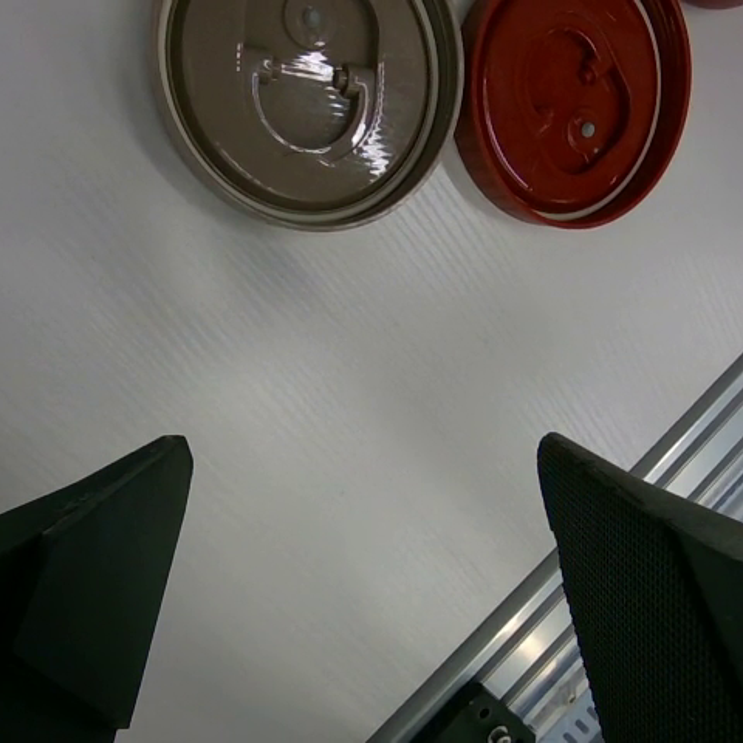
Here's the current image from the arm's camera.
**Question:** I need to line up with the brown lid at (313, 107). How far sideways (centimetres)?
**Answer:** left by 1.8

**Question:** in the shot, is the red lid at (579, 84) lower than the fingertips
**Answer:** no

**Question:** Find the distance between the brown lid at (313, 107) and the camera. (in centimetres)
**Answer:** 22.8

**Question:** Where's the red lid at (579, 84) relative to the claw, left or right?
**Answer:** right

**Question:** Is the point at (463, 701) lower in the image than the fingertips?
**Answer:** yes

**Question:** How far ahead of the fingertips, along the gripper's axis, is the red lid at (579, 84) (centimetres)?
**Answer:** 19.1

